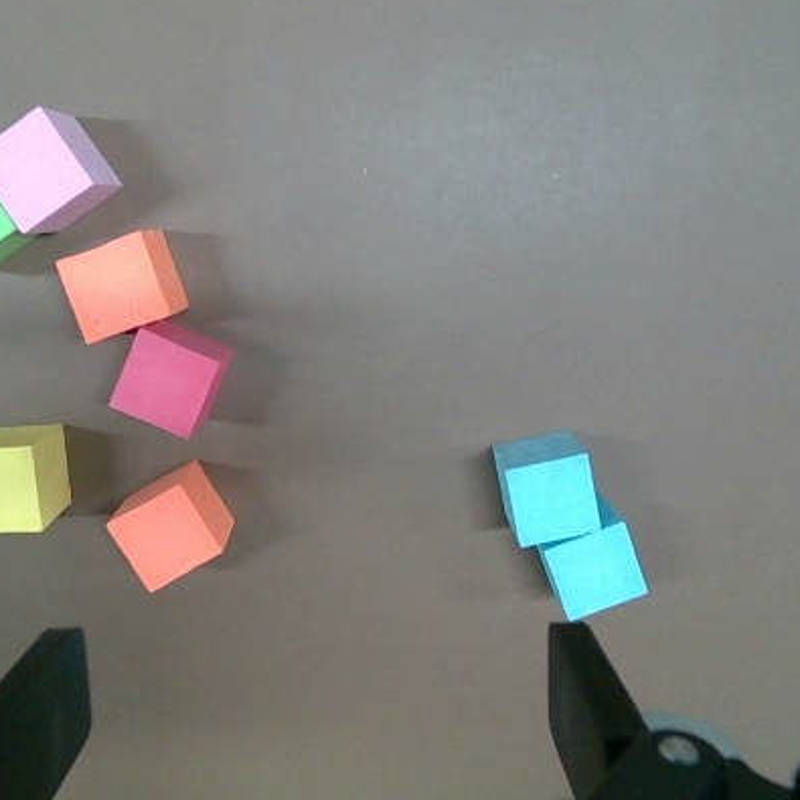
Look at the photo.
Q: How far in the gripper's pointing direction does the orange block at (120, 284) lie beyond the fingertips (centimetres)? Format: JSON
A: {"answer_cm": 36.6}
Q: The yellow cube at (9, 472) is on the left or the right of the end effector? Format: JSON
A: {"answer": "left"}
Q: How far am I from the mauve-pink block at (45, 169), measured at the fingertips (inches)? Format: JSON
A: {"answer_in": 17.1}
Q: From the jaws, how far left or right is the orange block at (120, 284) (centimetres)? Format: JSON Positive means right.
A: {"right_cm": -15.2}
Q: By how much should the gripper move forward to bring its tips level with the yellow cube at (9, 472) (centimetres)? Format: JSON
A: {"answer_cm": 37.2}
